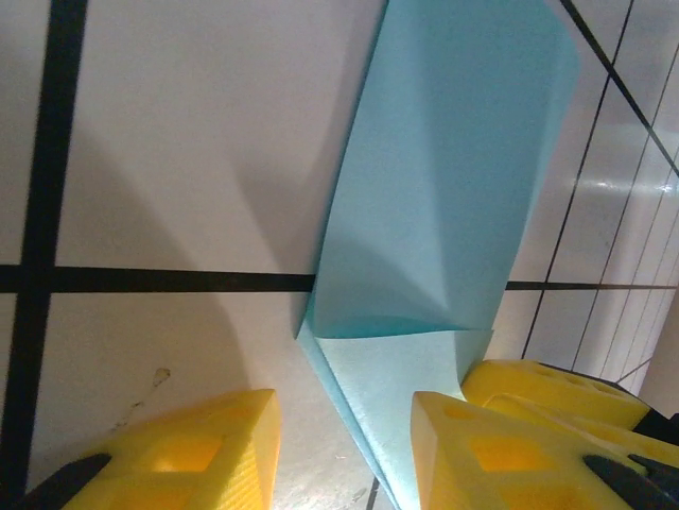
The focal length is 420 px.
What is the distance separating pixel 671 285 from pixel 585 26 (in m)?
0.48

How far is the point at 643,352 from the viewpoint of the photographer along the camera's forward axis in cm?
49.7

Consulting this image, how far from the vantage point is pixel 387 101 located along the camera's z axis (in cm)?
9.5

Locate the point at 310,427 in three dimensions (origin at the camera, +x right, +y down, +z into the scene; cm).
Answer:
(-0.7, 4.4, 10.8)

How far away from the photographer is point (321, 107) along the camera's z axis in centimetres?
8.4

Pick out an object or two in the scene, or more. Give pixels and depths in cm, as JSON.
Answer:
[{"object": "paper", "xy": [446, 191], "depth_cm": 12.1}]

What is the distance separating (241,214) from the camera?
78 millimetres

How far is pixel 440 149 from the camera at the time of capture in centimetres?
11.4

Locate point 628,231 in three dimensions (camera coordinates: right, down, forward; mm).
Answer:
(199, -18, 284)

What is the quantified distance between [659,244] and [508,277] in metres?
0.31

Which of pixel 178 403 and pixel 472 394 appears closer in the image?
pixel 178 403

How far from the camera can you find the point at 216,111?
0.07 metres

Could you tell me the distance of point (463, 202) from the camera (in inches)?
5.07

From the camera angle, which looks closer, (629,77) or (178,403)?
(178,403)

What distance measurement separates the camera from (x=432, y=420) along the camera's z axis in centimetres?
7.5

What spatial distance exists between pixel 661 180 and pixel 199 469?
14.60 inches

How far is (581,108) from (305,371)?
159 mm

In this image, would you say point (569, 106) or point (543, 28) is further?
point (569, 106)
